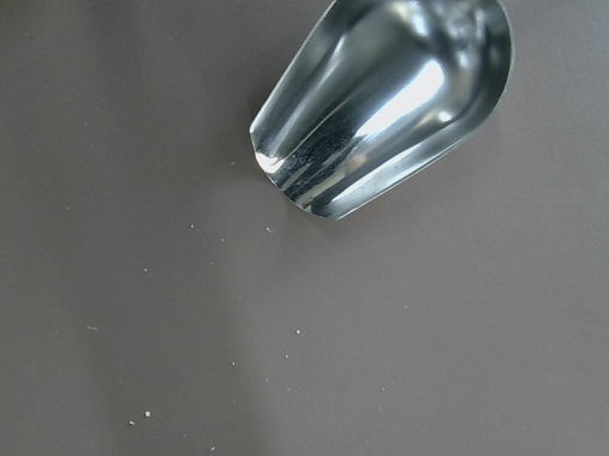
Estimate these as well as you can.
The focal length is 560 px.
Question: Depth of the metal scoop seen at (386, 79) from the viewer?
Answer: ~28.8 centimetres

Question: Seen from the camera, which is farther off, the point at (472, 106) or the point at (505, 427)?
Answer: the point at (505, 427)

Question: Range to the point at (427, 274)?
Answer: ~31.9 centimetres

